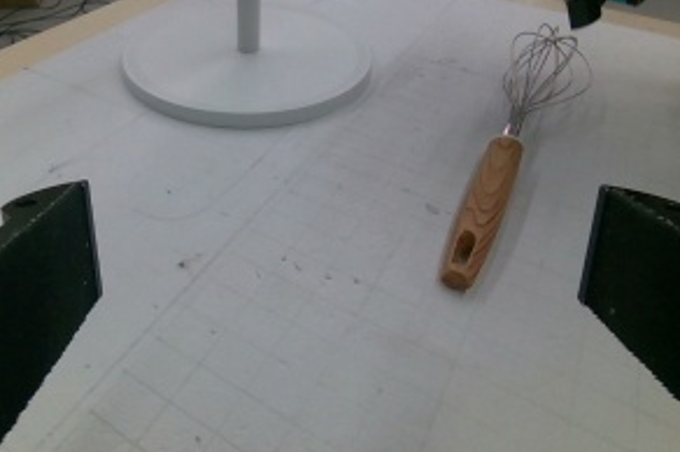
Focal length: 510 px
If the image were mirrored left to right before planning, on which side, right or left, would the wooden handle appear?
left
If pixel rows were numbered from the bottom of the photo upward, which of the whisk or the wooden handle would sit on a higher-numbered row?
the whisk
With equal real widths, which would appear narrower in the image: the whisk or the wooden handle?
the whisk
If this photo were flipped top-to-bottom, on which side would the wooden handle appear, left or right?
right
